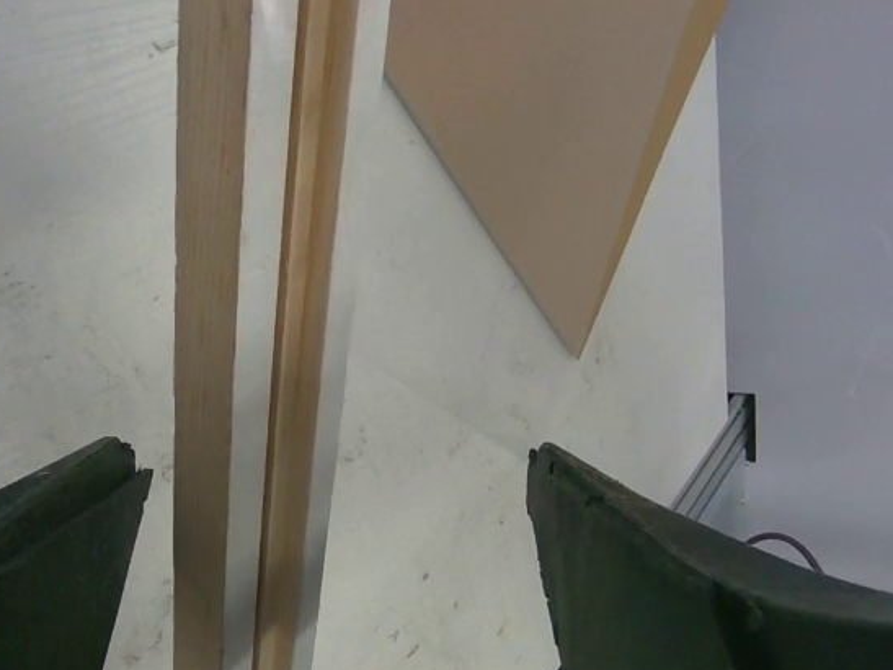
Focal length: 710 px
Quick check: fingertips to the brown backing board located at <542, 61>, along the approach axis, how far (cm)? Round it.
32
Tell me which way, left or right, the TCP should go for the brown backing board located at <542, 61>.
right
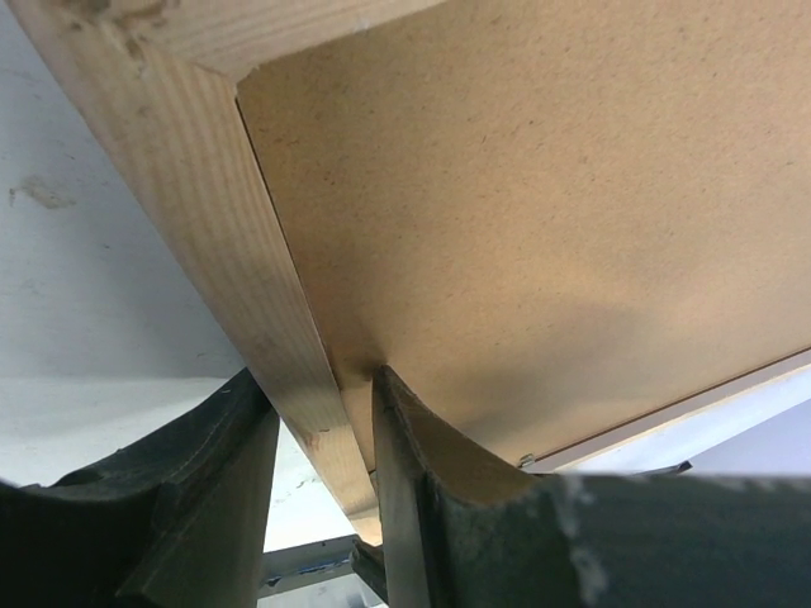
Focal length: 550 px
Tell me which way, left or right, the TCP should go for the brown backing board located at <572, 176>.
right
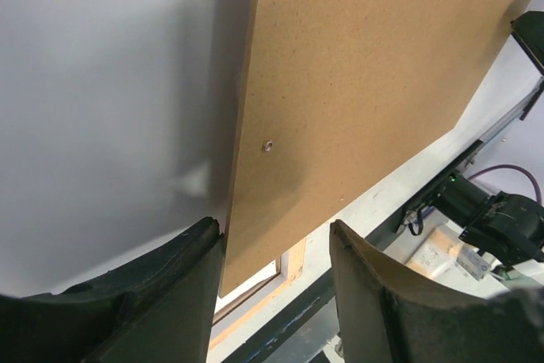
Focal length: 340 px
Tell me which way, left or right, the TCP should go for the brown backing board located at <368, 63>.
right
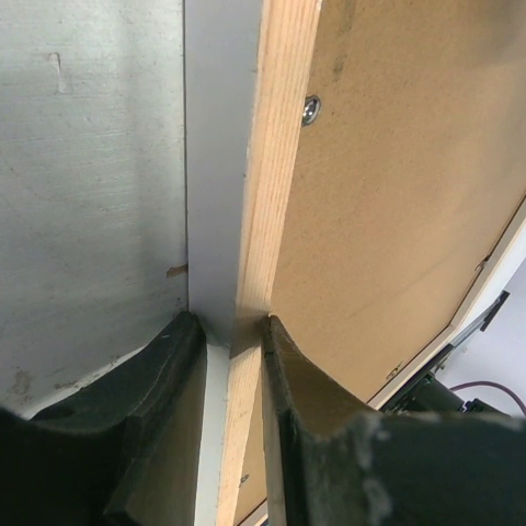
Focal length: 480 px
Tell me which way, left or right, the TCP should go for the brown backing board located at <450, 81>.
right
